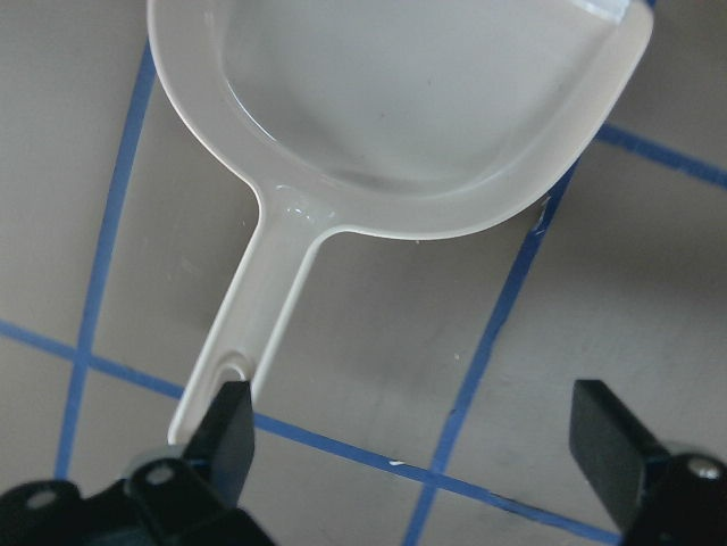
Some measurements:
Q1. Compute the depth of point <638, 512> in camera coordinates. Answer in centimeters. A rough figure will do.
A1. ~9cm

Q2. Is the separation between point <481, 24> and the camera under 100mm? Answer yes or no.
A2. No

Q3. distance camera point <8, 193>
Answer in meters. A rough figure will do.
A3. ~0.32m

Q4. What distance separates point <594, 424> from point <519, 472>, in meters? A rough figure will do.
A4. ~0.24m

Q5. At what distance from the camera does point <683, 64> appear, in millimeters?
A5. ~282mm

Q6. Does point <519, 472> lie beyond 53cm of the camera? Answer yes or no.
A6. No

